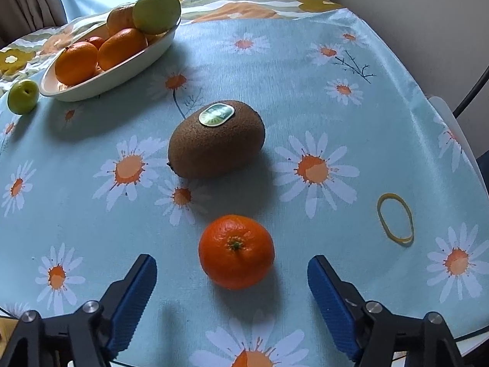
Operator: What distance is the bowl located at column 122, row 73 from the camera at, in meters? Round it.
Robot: 0.19 m
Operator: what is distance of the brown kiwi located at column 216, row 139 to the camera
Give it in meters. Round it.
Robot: 0.13 m
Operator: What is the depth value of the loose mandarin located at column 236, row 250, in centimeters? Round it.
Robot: 11 cm
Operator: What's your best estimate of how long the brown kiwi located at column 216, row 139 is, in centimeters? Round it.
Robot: 6 cm
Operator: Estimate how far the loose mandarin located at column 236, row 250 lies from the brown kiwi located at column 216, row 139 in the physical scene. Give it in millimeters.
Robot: 63 mm
